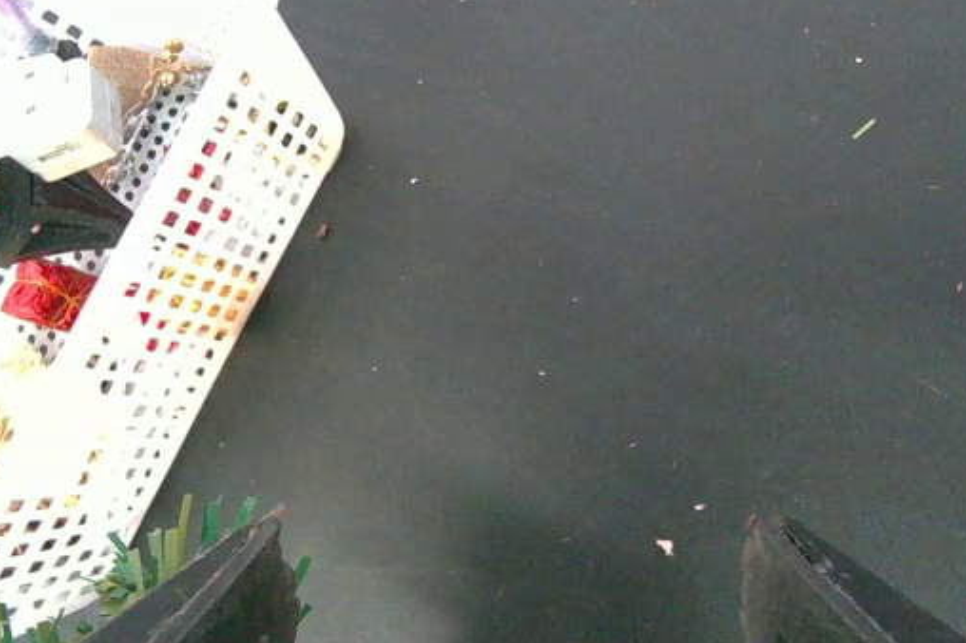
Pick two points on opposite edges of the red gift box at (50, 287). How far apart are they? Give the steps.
Real span ~ 3.4 cm
Endpoints: (38, 323), (58, 265)
Span in pixels = sqrt((58 - 38)**2 + (323 - 265)**2) = 61 px
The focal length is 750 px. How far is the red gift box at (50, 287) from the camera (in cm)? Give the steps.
Depth = focal length * real span / span in pixels = 750 * 3.4 / 61 = 41.8 cm
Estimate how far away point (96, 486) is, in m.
0.320
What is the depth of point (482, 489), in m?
0.295
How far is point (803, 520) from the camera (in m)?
0.241
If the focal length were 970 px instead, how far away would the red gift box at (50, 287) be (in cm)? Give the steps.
Depth = focal length * real span / span in pixels = 970 * 3.4 / 61 = 54.1 cm
